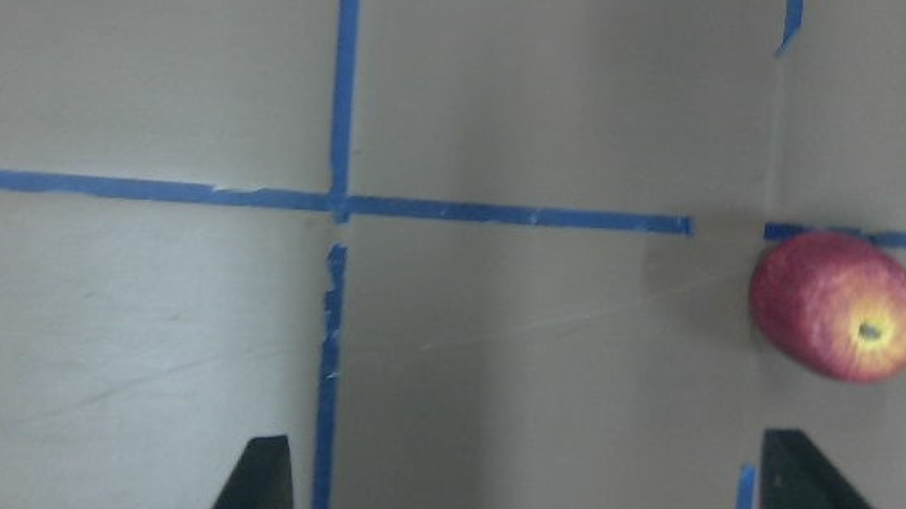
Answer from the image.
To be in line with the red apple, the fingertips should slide 16.8 centimetres to the right.
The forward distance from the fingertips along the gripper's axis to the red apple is 21.6 centimetres.
